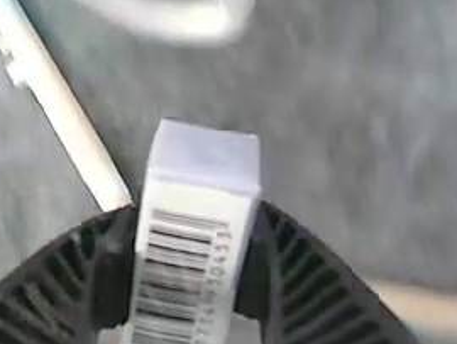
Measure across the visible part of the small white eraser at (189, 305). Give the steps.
Actual span ≈ 1.6 cm
Edges: (131, 296), (231, 313)
Apparent span = √((231 - 131)² + (313 - 296)²) = 101 px
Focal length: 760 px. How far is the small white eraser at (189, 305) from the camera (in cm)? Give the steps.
Depth = focal length × actual span / apparent span = 760 × 1.6 / 101 = 12.0 cm
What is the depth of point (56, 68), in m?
0.290
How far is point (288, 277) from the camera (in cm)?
11.3
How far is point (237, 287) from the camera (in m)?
0.123
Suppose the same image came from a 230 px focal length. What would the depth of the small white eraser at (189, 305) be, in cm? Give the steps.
Depth = focal length × actual span / apparent span = 230 × 1.6 / 101 = 3.6 cm
